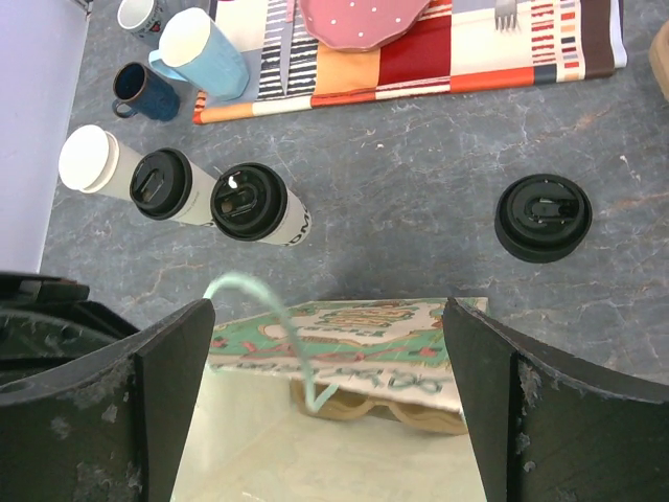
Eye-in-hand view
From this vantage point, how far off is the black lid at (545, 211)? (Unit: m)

Looking through the camera, the black lid at (545, 211) is about 0.408 m away.

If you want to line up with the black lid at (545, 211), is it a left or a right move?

To reach the black lid at (545, 211), the hand has to go right.

